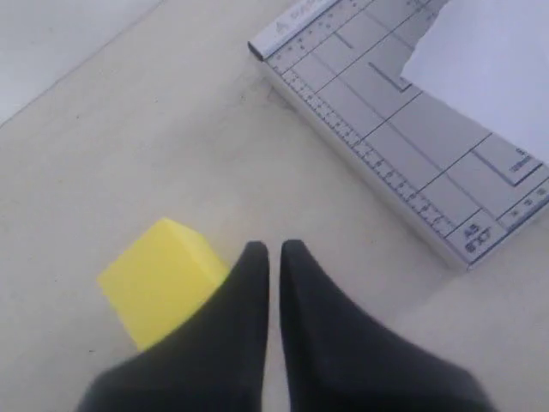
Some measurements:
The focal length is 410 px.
In terms of the image's left and right, which way does the yellow cube at <170, 270> go to reach the paper at <481, 59>? -> Right.
In the image, does the yellow cube at <170, 270> appear up or down from the paper at <481, 59>? -> Down.
If the camera-carrying gripper advances 0.4 m, do the fingertips stop short of the point even with the paper at <481, 59>? Reply YES or NO. -> NO.
Would a 0.29 m advance along the gripper axis move the fingertips beyond the level of the yellow cube at <170, 270>? Reply YES or NO. -> YES.
